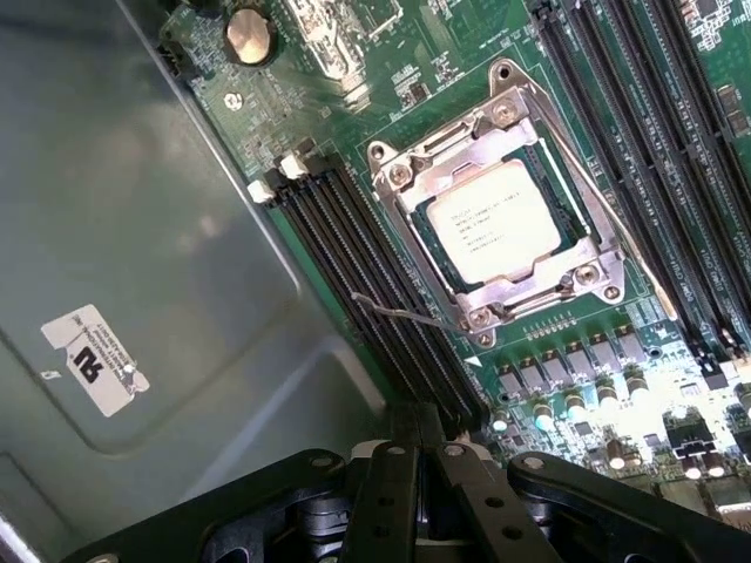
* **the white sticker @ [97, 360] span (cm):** 3.0
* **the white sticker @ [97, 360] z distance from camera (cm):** 13.0
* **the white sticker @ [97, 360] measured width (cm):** 1.5
